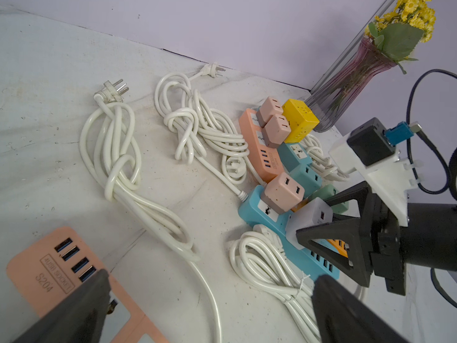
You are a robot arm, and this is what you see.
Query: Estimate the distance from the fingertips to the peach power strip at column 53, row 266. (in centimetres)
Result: The peach power strip at column 53, row 266 sits 15.3cm from the gripper's fingertips.
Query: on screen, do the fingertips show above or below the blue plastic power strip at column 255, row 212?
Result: The fingertips appear below the blue plastic power strip at column 255, row 212 in the camera image.
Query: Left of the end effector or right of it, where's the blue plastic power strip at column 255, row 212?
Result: With the gripper as reference, the blue plastic power strip at column 255, row 212 sits to the right.
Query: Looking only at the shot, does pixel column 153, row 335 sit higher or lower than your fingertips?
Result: In the shot, pixel column 153, row 335 appears lower than the fingertips.
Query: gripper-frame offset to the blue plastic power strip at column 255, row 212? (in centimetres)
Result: The hand-frame displacement from the fingertips to the blue plastic power strip at column 255, row 212 is 5.8cm to the right, 10.0cm down and 17.7cm forward.
